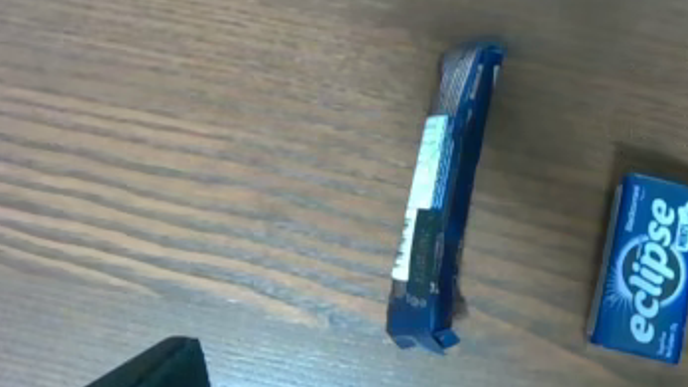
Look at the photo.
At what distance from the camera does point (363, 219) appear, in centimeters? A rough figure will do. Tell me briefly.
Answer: Looks like 30 cm.
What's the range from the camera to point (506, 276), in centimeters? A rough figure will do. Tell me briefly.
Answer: Estimated at 29 cm.
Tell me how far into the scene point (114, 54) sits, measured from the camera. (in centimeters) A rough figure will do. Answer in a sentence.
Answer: I'd say 32 cm.
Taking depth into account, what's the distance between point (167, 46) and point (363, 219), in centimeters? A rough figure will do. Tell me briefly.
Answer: Best guess: 13 cm.
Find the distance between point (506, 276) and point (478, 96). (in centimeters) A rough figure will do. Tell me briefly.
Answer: About 8 cm, straight-line.
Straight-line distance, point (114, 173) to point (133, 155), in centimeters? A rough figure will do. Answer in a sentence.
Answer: The distance is about 1 cm.
